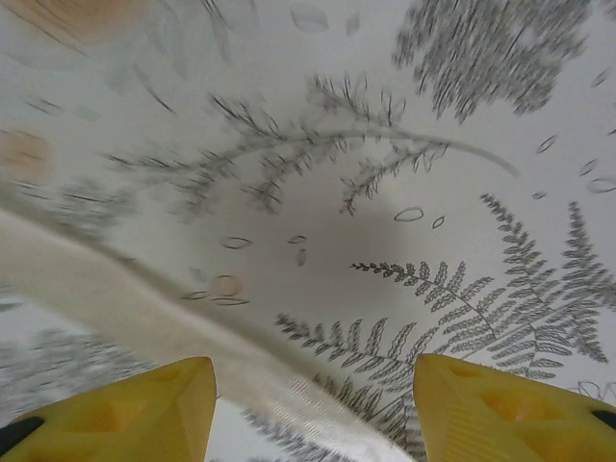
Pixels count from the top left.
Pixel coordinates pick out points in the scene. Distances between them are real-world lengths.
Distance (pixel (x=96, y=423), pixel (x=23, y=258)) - 65 mm
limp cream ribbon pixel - (x=125, y=298)
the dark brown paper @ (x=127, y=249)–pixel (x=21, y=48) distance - no dark brown paper in view
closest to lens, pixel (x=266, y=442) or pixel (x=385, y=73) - pixel (x=385, y=73)
